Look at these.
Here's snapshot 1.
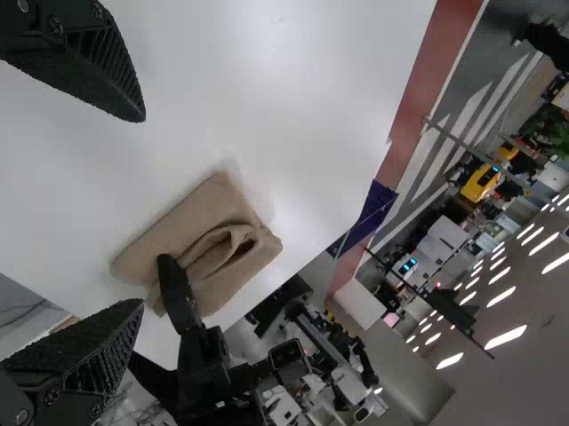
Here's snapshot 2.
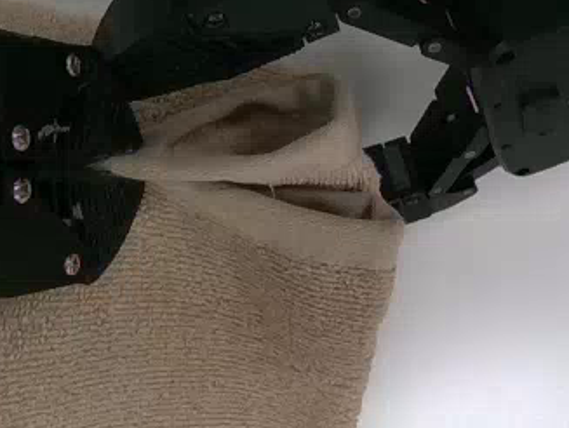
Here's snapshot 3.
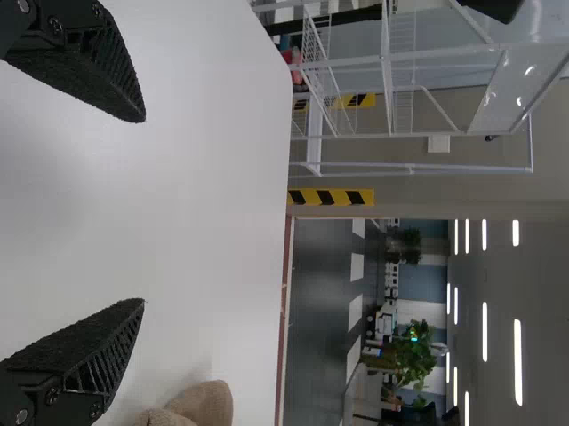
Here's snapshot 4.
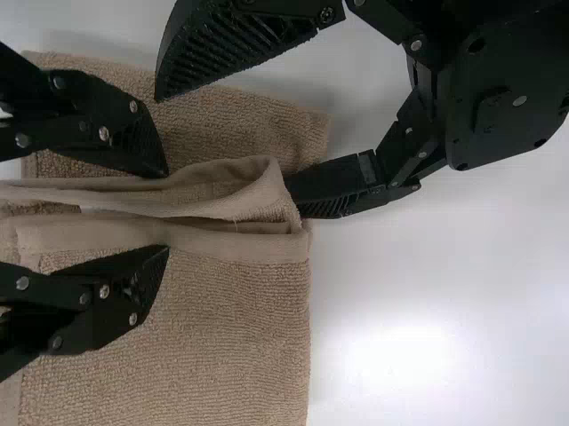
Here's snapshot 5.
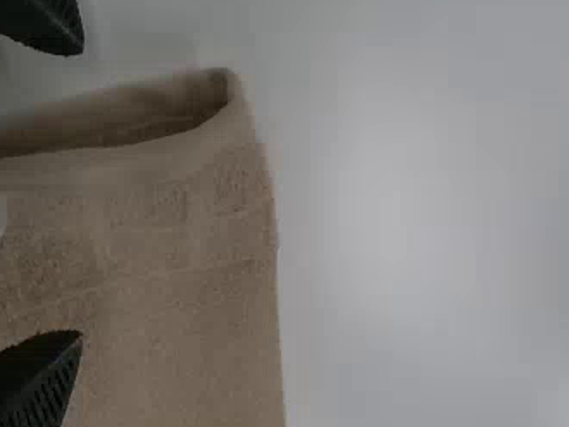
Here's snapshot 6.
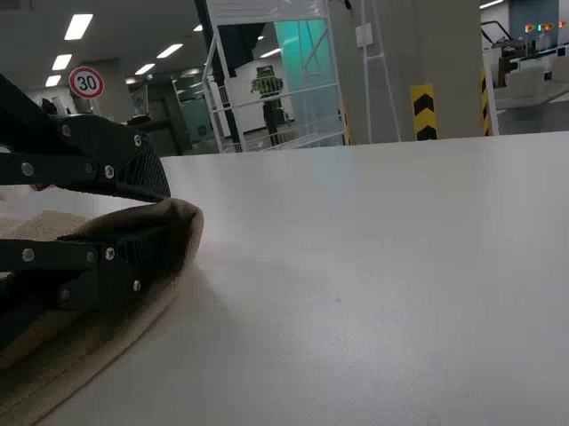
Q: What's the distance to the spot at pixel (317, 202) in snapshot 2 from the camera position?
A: It's roughly 27 centimetres from the lens.
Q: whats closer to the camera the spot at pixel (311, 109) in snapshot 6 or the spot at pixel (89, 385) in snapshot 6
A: The spot at pixel (89, 385) in snapshot 6 is closest.
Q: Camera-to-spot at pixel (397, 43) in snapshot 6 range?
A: About 205 centimetres.
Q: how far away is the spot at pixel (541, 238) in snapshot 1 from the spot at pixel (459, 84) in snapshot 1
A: roughly 616 centimetres
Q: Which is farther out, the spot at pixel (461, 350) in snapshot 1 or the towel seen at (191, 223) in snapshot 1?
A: The spot at pixel (461, 350) in snapshot 1 is further away.
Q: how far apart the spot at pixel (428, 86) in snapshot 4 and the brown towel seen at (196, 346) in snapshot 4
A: The distance is about 20 centimetres.
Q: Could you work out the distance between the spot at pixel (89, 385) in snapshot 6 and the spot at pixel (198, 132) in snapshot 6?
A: Around 845 centimetres.
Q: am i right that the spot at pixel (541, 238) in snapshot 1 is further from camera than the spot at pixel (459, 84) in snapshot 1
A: Yes.
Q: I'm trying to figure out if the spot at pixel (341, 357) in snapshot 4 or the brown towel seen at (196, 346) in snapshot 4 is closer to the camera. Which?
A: Looks like the brown towel seen at (196, 346) in snapshot 4.
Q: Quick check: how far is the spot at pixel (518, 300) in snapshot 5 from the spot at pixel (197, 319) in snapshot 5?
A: Close to 23 centimetres.
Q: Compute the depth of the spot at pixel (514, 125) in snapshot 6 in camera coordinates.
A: Roughly 435 centimetres.
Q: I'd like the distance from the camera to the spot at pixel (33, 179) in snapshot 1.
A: Its depth is about 26 centimetres.
